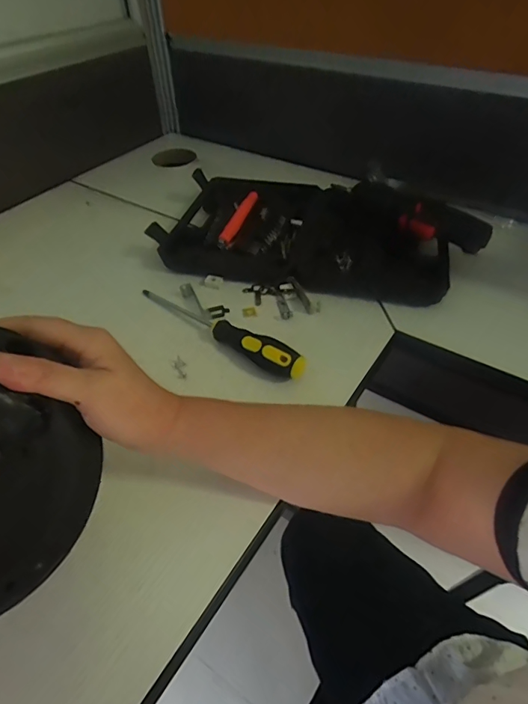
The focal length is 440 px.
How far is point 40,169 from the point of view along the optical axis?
735 millimetres

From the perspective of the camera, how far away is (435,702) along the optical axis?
0.401m

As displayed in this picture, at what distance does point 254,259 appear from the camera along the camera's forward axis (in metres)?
0.531

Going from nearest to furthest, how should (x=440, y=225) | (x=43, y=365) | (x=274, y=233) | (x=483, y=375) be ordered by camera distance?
(x=43, y=365) → (x=483, y=375) → (x=440, y=225) → (x=274, y=233)

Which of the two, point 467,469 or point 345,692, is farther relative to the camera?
point 345,692

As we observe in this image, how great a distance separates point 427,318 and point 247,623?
726mm

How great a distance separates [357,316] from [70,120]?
64.1 cm

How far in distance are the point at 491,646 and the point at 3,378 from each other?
493 mm

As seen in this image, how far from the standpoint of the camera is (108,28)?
73.6 cm

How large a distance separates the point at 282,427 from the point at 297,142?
66.1 cm

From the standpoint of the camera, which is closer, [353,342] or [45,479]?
[45,479]

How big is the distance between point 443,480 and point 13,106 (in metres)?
0.815

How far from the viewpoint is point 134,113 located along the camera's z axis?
82.5 centimetres

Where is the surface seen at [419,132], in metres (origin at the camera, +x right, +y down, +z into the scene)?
(0.246, -0.347, 0.690)

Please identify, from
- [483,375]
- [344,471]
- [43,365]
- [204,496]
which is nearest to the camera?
[43,365]

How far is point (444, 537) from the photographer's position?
0.303 m

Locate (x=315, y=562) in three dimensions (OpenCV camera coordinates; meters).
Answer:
(0.067, 0.270, 0.559)

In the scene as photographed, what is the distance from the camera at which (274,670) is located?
2.815ft

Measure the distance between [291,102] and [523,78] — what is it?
35.8cm

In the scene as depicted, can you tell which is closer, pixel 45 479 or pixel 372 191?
pixel 45 479

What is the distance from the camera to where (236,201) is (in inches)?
24.59

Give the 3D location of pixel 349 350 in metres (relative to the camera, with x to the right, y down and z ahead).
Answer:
(0.093, -0.002, 0.471)

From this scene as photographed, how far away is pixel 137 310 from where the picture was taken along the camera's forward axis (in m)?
0.505
